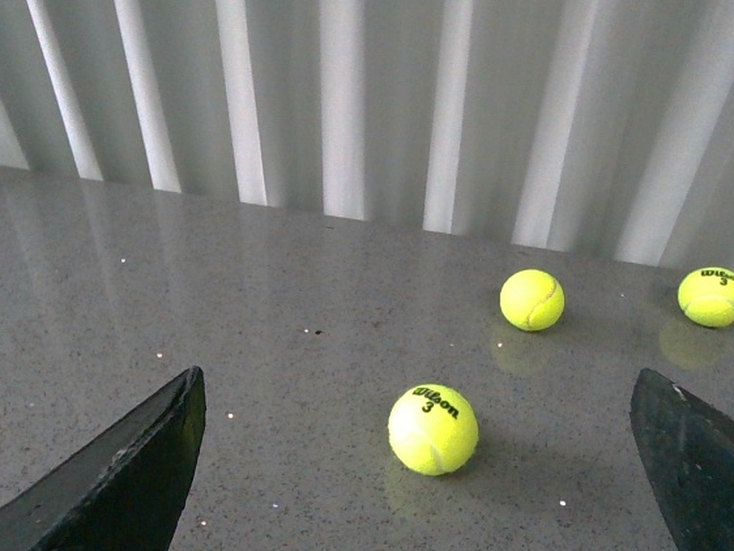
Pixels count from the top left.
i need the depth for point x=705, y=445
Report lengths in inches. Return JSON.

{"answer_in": 3.1}

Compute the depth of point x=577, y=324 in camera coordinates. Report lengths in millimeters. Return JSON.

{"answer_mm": 585}

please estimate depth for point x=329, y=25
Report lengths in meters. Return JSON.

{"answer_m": 0.654}

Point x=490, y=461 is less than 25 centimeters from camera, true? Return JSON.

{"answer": false}

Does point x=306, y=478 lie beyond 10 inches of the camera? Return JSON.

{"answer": true}

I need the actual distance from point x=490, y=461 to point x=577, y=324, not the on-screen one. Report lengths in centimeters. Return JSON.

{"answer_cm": 23.8}

